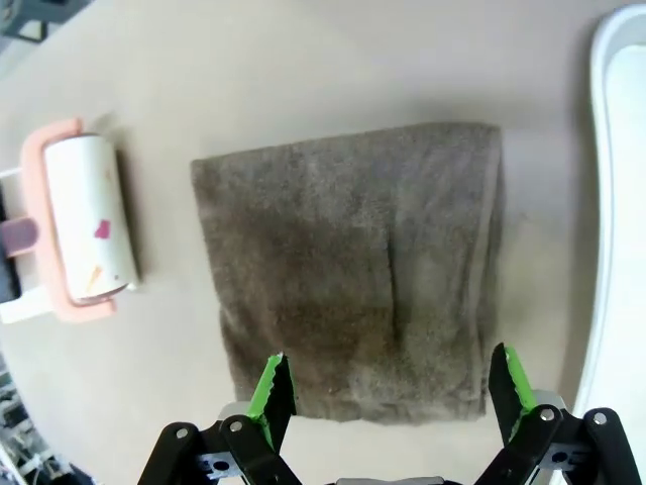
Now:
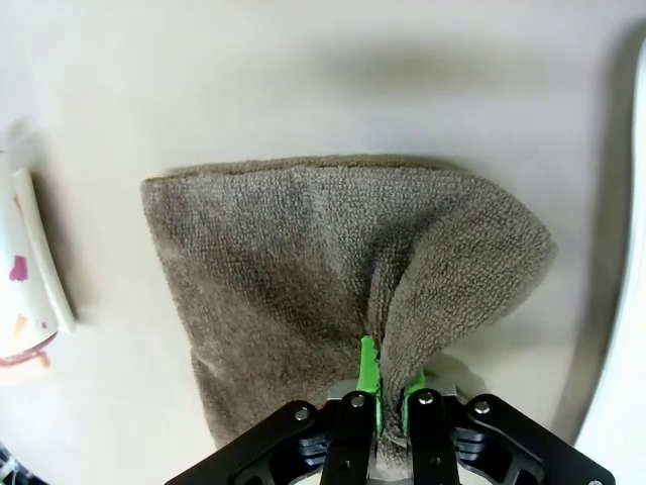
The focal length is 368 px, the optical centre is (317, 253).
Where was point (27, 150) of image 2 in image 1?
[115, 137]
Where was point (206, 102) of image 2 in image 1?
[271, 102]
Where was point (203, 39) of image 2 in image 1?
[269, 56]
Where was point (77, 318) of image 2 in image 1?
[143, 281]
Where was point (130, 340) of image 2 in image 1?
[191, 297]
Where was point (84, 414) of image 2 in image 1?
[133, 379]
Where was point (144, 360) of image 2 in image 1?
[201, 316]
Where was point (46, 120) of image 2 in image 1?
[136, 113]
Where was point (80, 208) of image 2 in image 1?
[160, 184]
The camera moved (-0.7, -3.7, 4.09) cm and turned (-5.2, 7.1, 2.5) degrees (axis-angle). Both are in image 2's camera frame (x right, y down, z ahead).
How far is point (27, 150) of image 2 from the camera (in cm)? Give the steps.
In image 1: (115, 137)
Lens distortion: too large to triangulate
Depth by eye ≈ 16.6 cm
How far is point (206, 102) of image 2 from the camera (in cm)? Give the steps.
In image 1: (271, 102)
Lens distortion: too large to triangulate
Depth by eye ≈ 13.6 cm
